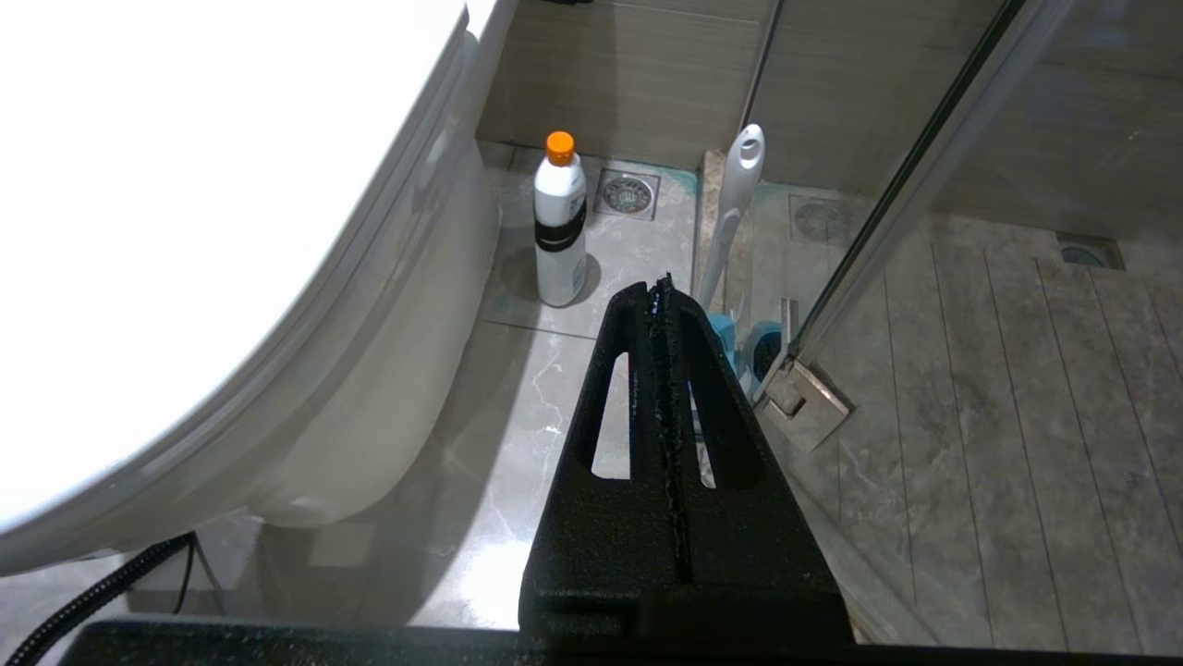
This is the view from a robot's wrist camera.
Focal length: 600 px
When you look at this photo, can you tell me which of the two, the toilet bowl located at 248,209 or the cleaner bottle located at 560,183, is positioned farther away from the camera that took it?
In this photo, of the toilet bowl located at 248,209 and the cleaner bottle located at 560,183, the more distant one is the cleaner bottle.

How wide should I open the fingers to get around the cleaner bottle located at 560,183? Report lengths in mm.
For the cleaner bottle located at 560,183, the width is 58 mm.

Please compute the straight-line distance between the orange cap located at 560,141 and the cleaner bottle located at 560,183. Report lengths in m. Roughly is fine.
The direct distance between the orange cap located at 560,141 and the cleaner bottle located at 560,183 works out to 0.04 m.

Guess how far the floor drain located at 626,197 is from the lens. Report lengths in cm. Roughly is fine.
From the viewpoint of this photo, the floor drain located at 626,197 is 92 cm away.

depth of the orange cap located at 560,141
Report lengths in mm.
The orange cap located at 560,141 is at a depth of 640 mm.

